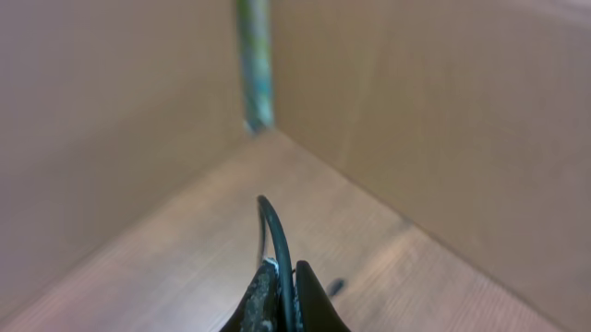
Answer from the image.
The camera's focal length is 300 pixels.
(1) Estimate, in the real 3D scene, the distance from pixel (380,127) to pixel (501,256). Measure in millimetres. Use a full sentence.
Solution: The distance of pixel (380,127) from pixel (501,256) is about 288 mm.
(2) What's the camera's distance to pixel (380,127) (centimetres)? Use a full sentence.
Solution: Pixel (380,127) is at a depth of 49.6 cm.
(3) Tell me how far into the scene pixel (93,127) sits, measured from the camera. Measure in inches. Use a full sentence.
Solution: In this image, the depth of pixel (93,127) is roughly 16.5 in.
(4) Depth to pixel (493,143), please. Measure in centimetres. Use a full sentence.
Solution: From where the picture was taken, pixel (493,143) is about 37.8 cm away.
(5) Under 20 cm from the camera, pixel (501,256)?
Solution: nope
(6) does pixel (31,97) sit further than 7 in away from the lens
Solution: yep
